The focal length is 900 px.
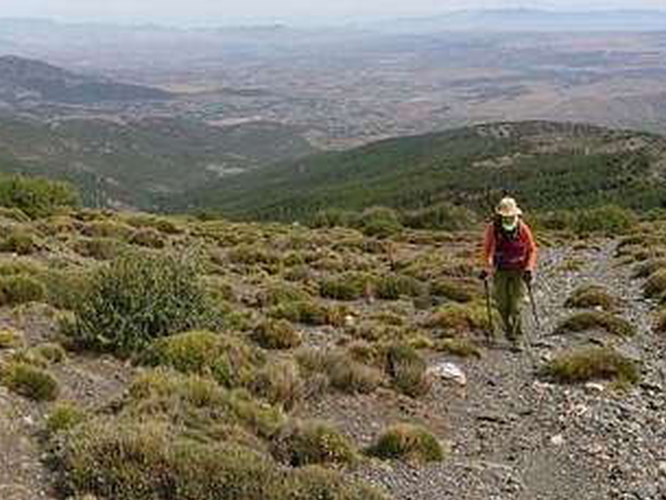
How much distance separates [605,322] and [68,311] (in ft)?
38.1

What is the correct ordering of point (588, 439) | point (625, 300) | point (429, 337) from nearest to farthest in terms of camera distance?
1. point (588, 439)
2. point (429, 337)
3. point (625, 300)

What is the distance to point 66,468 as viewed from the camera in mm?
10166

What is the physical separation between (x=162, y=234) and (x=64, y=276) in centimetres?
1618

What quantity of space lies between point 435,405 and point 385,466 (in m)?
3.18

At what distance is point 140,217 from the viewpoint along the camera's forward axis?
40292mm

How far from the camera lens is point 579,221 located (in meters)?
52.9

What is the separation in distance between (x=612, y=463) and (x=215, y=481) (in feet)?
17.3

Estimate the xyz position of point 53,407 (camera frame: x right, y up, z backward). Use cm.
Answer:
(-347, -201, -1243)

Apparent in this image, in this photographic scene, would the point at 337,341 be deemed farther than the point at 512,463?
Yes

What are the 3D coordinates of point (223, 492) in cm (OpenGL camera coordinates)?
(-109, -255, -992)

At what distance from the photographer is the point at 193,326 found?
1656 centimetres

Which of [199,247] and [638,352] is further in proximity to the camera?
[199,247]

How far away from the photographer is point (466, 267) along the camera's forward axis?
31.4 m

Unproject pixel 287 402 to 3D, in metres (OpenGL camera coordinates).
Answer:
(-0.61, -2.25, -13.67)

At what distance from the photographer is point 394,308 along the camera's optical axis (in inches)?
922

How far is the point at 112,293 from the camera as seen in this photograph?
16421 millimetres

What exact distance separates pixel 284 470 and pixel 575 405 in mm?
5978

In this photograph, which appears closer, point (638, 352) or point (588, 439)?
point (588, 439)

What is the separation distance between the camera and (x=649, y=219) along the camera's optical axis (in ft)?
202

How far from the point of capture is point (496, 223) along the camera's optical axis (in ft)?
58.2

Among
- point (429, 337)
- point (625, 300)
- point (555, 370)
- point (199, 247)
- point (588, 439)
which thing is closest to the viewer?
point (588, 439)

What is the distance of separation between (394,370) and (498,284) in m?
3.99
